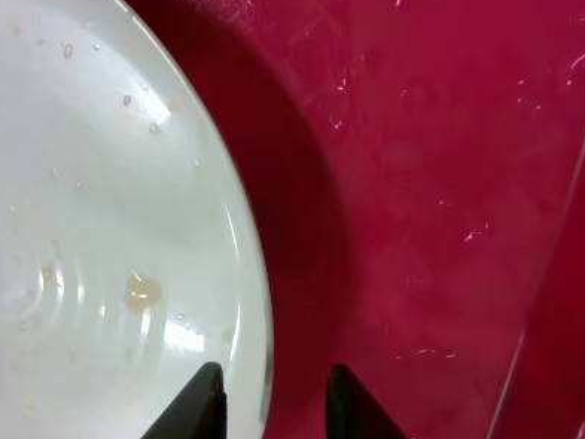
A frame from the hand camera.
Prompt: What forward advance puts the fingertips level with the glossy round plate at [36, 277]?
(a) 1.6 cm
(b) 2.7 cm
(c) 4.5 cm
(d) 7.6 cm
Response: (c) 4.5 cm

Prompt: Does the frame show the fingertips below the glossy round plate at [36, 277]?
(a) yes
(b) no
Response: (a) yes

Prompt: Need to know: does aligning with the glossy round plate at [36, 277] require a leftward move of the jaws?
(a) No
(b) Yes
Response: (b) Yes

